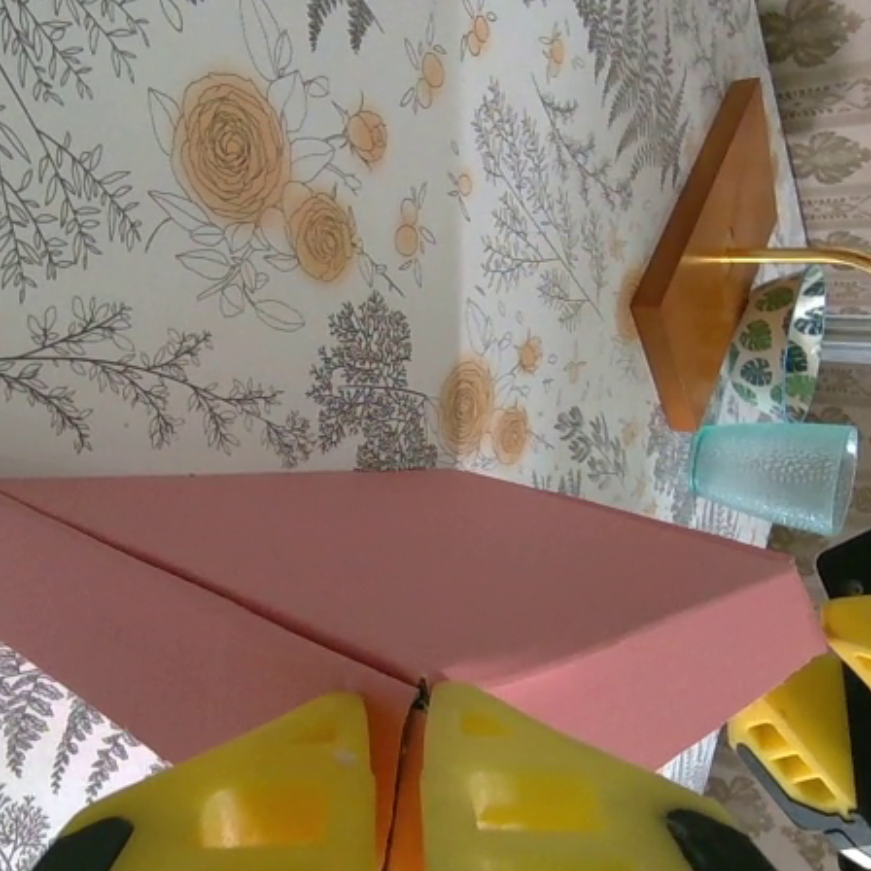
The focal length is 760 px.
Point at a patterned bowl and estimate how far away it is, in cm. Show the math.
Pixel: (776, 348)
Endpoints: (765, 413), (787, 277)
Apparent span = √((787 − 765)² + (413 − 277)²) = 138 px
Real span ≈ 9.7 cm
Depth = focal length × real span / apparent span = 760 × 9.7 / 138 = 53.4 cm
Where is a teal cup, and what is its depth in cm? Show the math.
Pixel: (780, 471)
Endpoints: (767, 517), (777, 422)
Apparent span = √((777 − 767)² + (517 − 422)²) = 96 px
Real span ≈ 6.6 cm
Depth = focal length × real span / apparent span = 760 × 6.6 / 96 = 52.2 cm
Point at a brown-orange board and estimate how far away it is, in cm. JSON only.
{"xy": [685, 304], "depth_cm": 45.5}
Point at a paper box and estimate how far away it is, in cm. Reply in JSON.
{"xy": [197, 605], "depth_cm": 11.3}
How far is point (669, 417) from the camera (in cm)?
50.5
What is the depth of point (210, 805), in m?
0.07
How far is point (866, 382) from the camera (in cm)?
86.1
